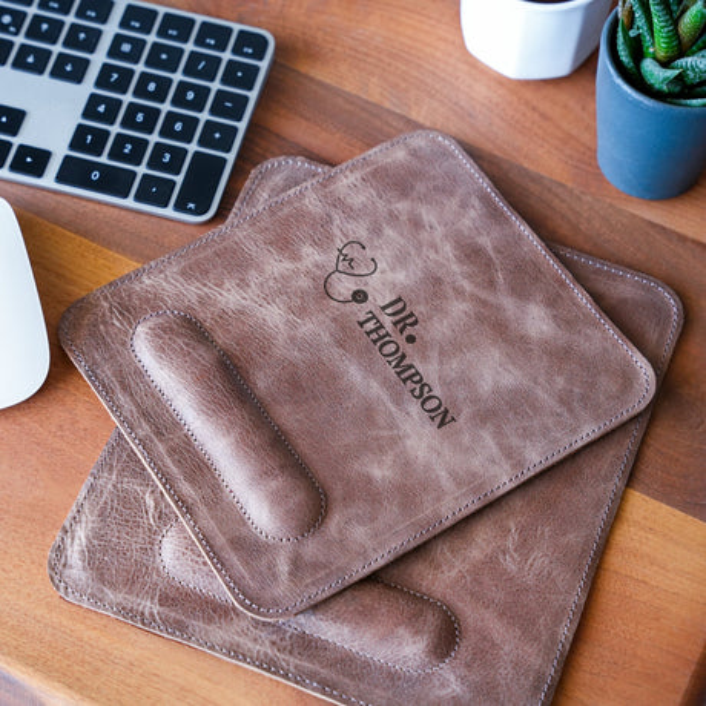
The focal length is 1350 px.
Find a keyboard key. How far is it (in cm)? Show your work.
Position in the image: (95, 177)
Edge pixels: (59, 169), (132, 183)
Size in the image = √((132 − 59)² + (183 − 169)²) = 74 px
Real size ≈ 3.5 cm
Distance = focal length × real size ÷ size in the image = 1350 × 3.5 ÷ 74 = 63.9 cm
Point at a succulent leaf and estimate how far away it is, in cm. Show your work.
Position in the image: (628, 51)
Edge pixels: (620, 22), (636, 79)
Size in the image = √((636 − 620)² + (79 − 22)²) = 59 px
Real size ≈ 2.5 cm
Distance = focal length × real size ÷ size in the image = 1350 × 2.5 ÷ 59 = 57.2 cm
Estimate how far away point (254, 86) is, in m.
0.65
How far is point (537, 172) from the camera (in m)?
0.65
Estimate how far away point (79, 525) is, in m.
0.58
